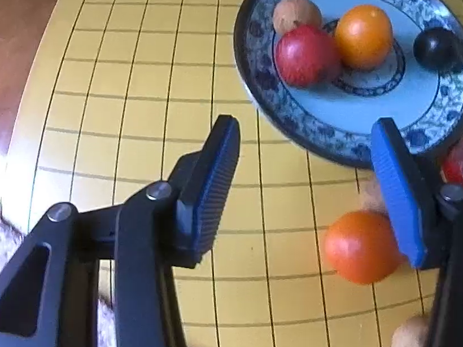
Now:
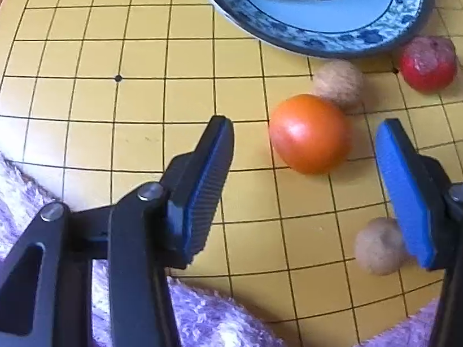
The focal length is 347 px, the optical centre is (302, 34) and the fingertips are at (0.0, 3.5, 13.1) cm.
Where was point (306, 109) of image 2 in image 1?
[355, 224]
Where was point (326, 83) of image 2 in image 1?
[374, 197]
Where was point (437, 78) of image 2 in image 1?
out of view
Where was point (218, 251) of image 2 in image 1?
out of view
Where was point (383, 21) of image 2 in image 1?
[429, 118]
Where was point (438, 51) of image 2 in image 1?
out of view
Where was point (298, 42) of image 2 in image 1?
[347, 151]
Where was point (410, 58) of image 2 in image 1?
[456, 165]
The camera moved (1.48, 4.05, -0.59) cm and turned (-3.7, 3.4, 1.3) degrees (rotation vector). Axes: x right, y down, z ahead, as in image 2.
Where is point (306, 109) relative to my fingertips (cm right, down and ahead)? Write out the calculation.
In image 1: (355, 224)
Lens distortion: too large to triangulate
Depth ≈ 12.9 cm
Right of the camera = (x − centre x) × depth / focal length = (306 − 302) × 12.9 / 347 = 0.1 cm
Down from the camera = (y − centre y) × depth / focal length = (109 − 34) × 12.9 / 347 = 2.8 cm
From the fingertips = (right, down, depth) − fingertips = (0.1, 2.8, 12.9) − (0.0, 3.5, 13.1) = (0.1, -0.7, -0.2) cm
Between the fingers? yes
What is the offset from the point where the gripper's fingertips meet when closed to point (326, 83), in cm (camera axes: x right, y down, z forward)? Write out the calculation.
In image 1: (374, 197)
Lens distortion: too large to triangulate
Depth ≈ 14.6 cm
Right of the camera = (x − centre x) × depth / focal length = (326 − 302) × 14.6 / 347 = 1.0 cm
Down from the camera = (y − centre y) × depth / focal length = (83 − 34) × 14.6 / 347 = 2.1 cm
From the fingertips = (right, down, depth) − fingertips = (1.0, 2.1, 14.6) − (0.0, 3.5, 13.1) = (1.0, -1.4, 1.5) cm
Between the fingers? no
